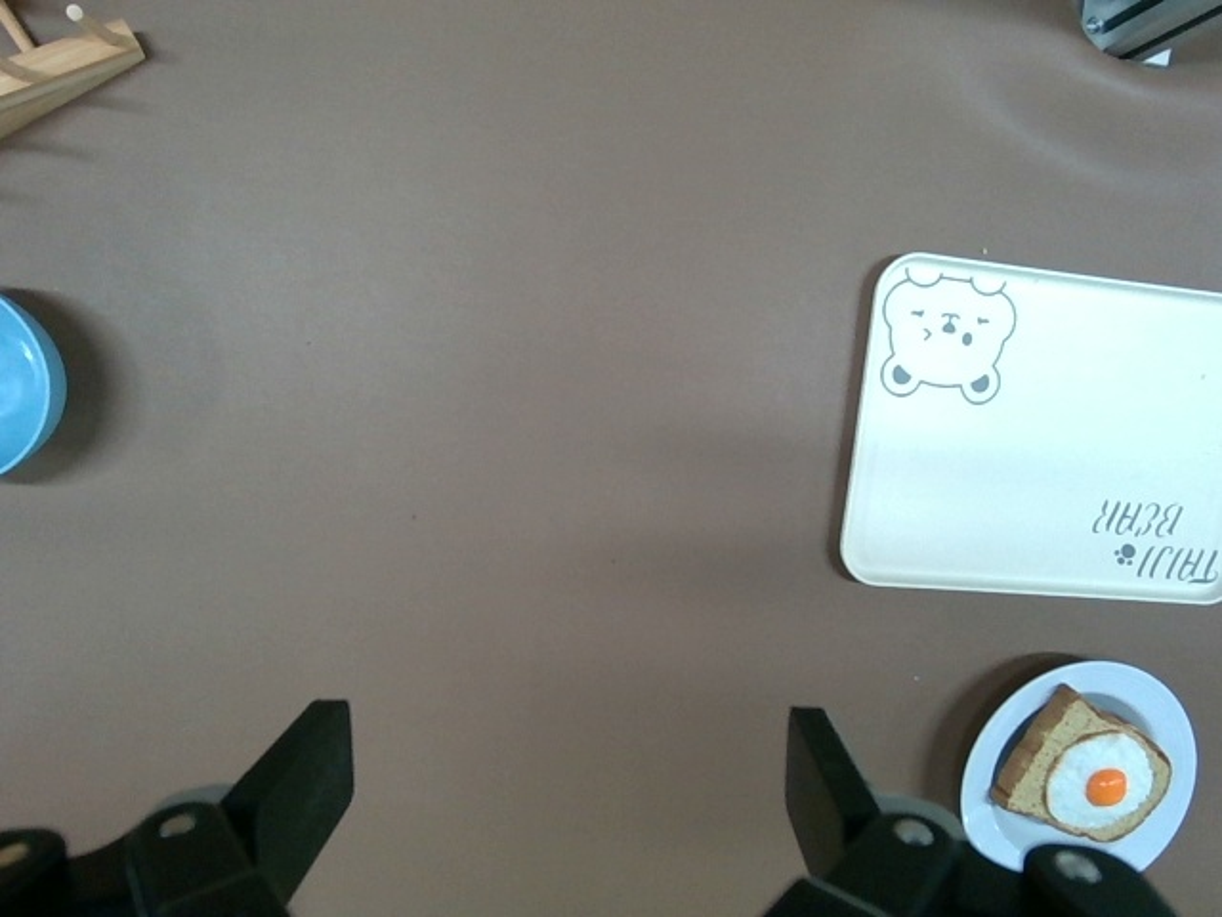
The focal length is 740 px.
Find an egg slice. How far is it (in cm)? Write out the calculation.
Location: (1100, 778)
Edge pixels: (1046, 806), (1145, 756)
Size in pixels = √((1145 − 1046)² + (806 − 756)²) = 111 px
Actual size ≈ 9.0 cm
Depth = focal length × actual size / size in pixels = 740 × 9.0 / 111 = 60.0 cm
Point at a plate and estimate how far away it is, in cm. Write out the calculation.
Location: (1037, 444)
Edge pixels: (1030, 592), (1048, 271)
Size in pixels = √((1048 − 1030)² + (592 − 271)²) = 322 px
Actual size ≈ 26.8 cm
Depth = focal length × actual size / size in pixels = 740 × 26.8 / 322 = 61.6 cm
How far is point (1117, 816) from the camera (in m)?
0.625
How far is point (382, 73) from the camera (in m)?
0.516
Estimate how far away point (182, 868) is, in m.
0.095
